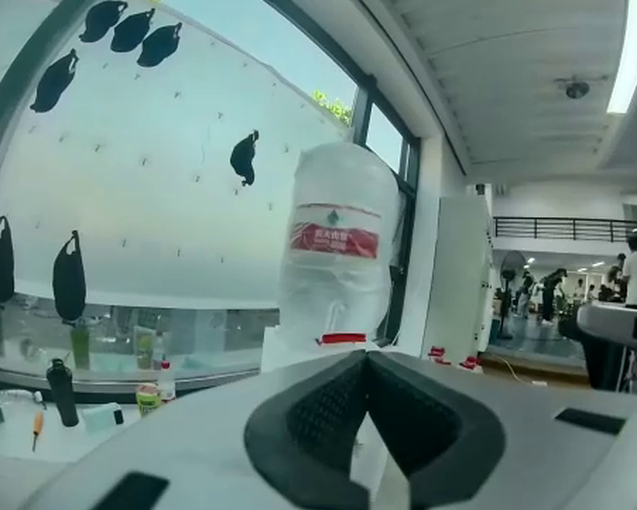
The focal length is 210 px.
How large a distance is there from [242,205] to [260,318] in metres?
0.59

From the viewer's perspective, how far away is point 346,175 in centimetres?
44.7

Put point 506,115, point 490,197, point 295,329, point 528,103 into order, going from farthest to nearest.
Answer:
1. point 490,197
2. point 506,115
3. point 528,103
4. point 295,329

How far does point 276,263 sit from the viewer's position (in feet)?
3.80

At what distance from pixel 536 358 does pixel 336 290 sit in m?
3.12

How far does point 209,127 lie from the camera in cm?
86.6

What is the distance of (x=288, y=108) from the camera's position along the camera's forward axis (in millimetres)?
1103

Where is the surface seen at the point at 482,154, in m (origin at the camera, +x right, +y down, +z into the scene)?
(2.254, -1.427, 2.251)

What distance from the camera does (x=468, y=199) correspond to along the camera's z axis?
159.0 centimetres

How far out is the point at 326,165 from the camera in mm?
455

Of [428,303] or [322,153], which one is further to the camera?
[428,303]

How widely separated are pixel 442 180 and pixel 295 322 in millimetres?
2141

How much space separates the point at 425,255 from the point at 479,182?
1825mm

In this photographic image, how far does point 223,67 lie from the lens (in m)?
0.84

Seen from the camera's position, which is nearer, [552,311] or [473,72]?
[473,72]

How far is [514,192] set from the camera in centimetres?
531.8

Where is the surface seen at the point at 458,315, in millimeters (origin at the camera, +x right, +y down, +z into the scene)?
(1163, 541, 1536)

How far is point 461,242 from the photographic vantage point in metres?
1.61

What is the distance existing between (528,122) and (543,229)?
623.7 cm

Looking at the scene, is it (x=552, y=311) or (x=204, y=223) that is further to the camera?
(x=552, y=311)

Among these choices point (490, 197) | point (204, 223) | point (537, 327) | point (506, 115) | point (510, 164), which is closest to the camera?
point (204, 223)

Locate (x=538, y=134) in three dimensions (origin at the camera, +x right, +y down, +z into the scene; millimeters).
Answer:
(2487, -1410, 1434)

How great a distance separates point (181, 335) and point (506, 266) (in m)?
4.18
